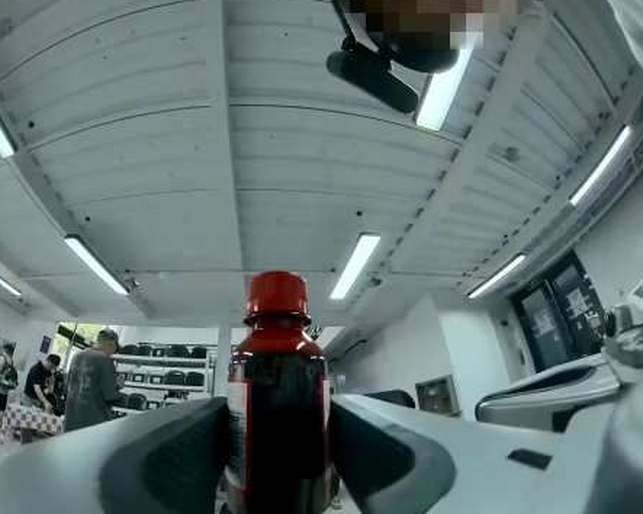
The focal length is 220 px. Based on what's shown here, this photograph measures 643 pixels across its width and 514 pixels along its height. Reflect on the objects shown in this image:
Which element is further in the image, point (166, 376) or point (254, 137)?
point (166, 376)

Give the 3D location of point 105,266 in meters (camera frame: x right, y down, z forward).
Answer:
(-2.257, 0.011, 1.645)

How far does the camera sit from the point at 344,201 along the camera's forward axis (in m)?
2.115

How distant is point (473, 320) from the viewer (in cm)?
365.9

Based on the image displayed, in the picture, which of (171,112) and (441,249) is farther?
(441,249)

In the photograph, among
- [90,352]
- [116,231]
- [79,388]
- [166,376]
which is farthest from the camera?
[166,376]

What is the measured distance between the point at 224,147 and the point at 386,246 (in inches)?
82.38

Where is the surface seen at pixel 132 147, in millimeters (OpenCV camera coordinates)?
(-1385, -924, 1256)

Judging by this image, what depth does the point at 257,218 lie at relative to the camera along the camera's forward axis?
6.876 ft

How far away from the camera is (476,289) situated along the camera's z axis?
3154 mm

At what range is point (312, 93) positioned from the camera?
1.350m

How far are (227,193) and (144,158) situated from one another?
0.755m

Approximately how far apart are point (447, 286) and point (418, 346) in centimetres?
117.8

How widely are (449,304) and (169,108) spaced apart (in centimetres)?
452.1

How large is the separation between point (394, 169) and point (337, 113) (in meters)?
0.703

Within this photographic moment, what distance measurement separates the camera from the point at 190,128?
1317 mm

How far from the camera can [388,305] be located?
4.018 metres

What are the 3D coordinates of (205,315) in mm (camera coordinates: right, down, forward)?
(-1998, 994, 3345)

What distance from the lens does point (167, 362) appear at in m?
2.427

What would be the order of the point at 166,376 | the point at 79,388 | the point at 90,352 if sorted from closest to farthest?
the point at 79,388 → the point at 90,352 → the point at 166,376

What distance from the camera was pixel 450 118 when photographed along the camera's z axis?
1.583 metres

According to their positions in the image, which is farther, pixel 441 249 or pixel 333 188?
pixel 441 249

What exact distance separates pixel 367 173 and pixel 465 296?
3.380m
